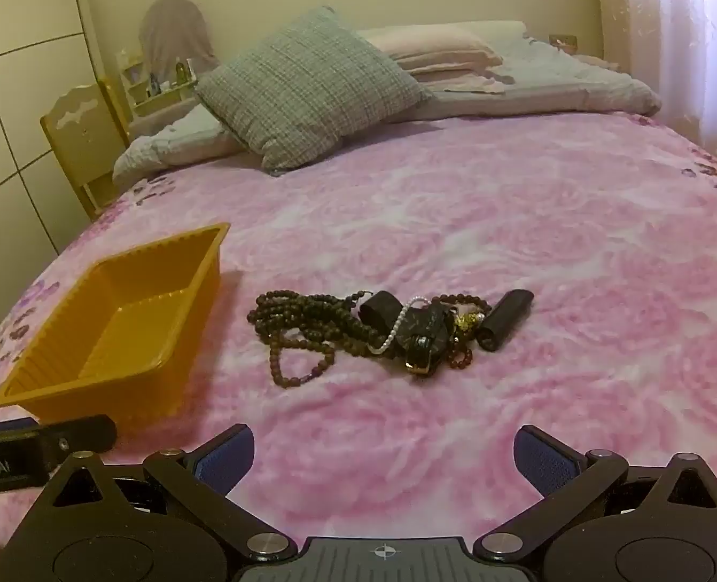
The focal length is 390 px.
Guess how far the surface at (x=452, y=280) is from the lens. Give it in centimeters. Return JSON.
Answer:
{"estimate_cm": 38.8}
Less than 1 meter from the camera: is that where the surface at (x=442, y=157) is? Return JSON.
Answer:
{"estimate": true}
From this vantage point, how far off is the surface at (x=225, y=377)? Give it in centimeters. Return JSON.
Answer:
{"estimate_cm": 31.6}
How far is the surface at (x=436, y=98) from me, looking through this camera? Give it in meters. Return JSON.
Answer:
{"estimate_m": 0.871}
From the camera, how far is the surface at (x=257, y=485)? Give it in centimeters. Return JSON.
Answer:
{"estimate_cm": 21.9}
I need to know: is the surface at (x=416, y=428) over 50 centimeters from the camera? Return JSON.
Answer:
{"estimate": false}
